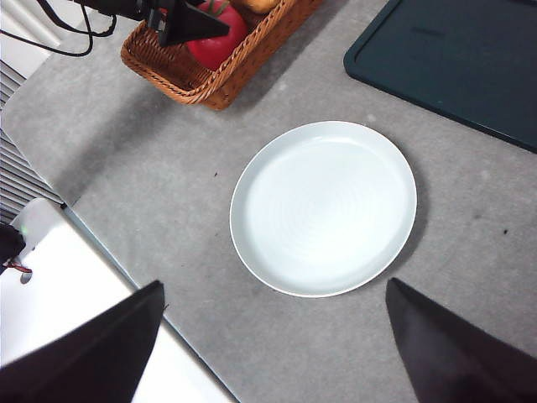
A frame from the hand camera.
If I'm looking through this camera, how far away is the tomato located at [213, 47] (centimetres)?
Roughly 46.7 cm.
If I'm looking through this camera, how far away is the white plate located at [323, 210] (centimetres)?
Roughly 38.0 cm.
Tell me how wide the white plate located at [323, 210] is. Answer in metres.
Roughly 0.185 m.
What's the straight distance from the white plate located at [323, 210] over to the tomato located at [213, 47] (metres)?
Roughly 0.250 m.
